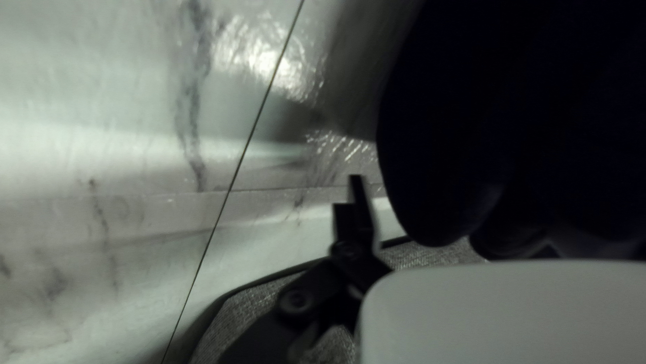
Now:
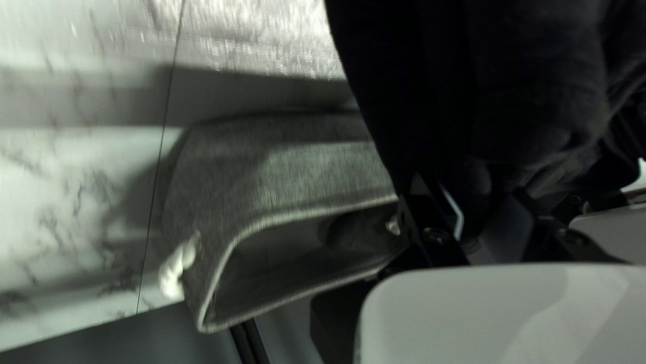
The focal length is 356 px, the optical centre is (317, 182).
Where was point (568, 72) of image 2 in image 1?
moved
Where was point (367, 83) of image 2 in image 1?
moved
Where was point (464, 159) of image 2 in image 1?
moved
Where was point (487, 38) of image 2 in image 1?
moved
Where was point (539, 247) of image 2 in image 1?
on the gripper
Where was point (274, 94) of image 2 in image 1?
hidden
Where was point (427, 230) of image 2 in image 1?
on the gripper
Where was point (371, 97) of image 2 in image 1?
moved
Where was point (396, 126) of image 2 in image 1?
moved
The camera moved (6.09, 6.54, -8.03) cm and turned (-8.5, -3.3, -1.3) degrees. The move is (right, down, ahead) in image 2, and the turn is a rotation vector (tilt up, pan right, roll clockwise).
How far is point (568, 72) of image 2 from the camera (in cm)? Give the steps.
In image 1: it moved, so can't triangulate
Depth by eye ≈ 10.0 cm
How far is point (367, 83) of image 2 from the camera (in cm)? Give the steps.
In image 1: it moved, so can't triangulate
Depth by eye ≈ 14.3 cm
